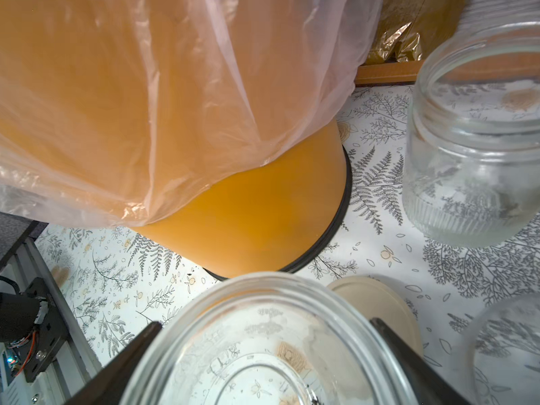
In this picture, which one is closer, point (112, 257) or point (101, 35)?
point (101, 35)

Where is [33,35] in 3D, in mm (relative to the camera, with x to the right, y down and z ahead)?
(-73, -48, 68)

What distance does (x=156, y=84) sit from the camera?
0.083 m

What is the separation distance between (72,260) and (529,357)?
1.993ft

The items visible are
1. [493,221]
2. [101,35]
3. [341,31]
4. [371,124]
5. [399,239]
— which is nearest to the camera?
[101,35]

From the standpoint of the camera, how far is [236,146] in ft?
0.367

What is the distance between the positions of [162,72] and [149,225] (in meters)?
0.093

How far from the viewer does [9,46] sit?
0.220 feet

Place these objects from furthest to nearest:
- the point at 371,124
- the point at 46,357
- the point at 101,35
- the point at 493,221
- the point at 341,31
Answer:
the point at 46,357 → the point at 371,124 → the point at 493,221 → the point at 341,31 → the point at 101,35

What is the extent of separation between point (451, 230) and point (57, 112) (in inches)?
9.21

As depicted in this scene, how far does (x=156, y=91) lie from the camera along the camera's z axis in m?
0.084

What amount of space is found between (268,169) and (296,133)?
0.089 ft

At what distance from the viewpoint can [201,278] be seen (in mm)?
279

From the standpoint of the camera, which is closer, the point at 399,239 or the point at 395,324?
the point at 395,324

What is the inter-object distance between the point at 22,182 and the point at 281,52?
12.8cm

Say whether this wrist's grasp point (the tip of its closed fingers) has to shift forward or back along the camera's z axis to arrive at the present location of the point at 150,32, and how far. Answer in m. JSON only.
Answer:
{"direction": "back", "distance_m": 0.021}

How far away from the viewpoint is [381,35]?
286 mm

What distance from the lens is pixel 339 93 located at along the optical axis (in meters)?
0.143

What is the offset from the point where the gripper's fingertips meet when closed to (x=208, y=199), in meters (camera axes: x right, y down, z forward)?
(-0.034, -0.053, 0.041)

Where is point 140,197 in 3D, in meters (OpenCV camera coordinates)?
(-0.069, -0.003, 0.118)

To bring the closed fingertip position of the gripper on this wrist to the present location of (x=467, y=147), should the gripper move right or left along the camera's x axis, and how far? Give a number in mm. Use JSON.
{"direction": "right", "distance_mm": 101}

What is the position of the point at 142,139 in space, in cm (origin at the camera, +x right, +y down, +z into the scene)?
(-5.6, -2.6, 9.8)

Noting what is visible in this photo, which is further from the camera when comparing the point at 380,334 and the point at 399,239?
the point at 399,239

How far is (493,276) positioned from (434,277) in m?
0.037

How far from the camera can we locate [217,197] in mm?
137

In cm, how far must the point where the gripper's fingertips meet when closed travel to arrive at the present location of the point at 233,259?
10.8

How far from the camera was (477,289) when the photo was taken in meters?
0.174
